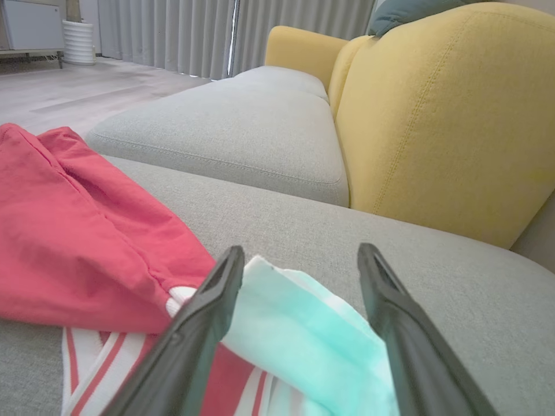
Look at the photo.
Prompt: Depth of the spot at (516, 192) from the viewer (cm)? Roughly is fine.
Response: 44 cm.

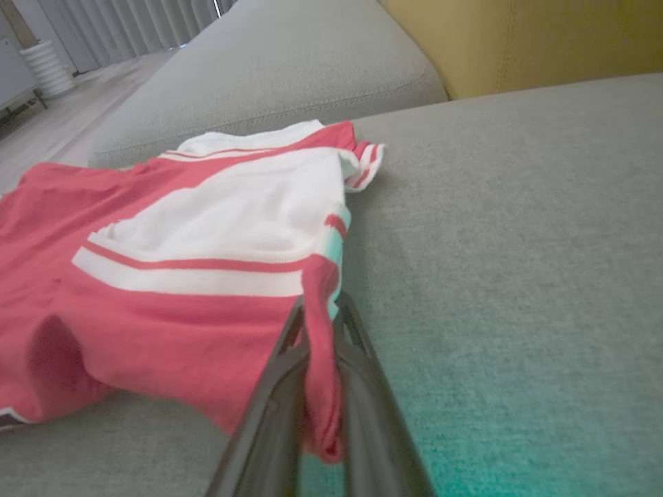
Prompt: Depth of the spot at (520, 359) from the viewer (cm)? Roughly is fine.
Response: 11 cm.

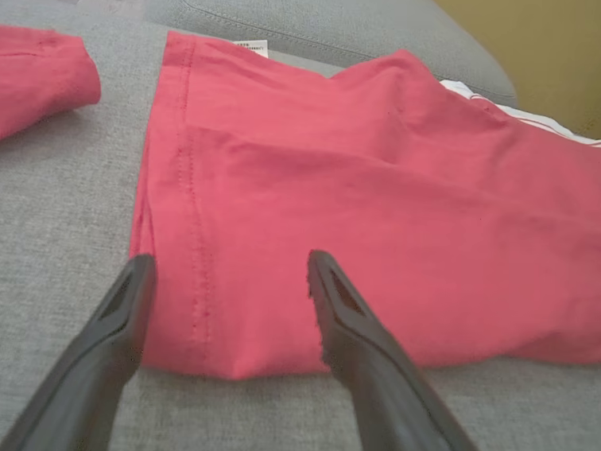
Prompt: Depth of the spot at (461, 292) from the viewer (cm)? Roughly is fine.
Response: 16 cm.

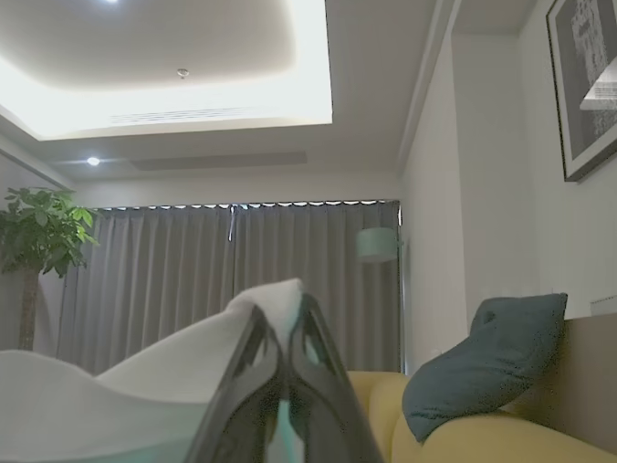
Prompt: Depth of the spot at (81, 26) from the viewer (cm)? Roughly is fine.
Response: 238 cm.

